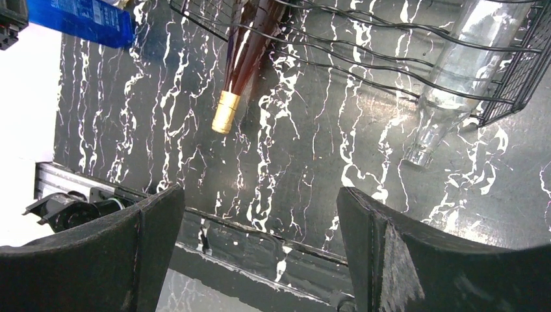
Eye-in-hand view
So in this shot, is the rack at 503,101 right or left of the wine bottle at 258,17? right
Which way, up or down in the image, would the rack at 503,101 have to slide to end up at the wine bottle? up
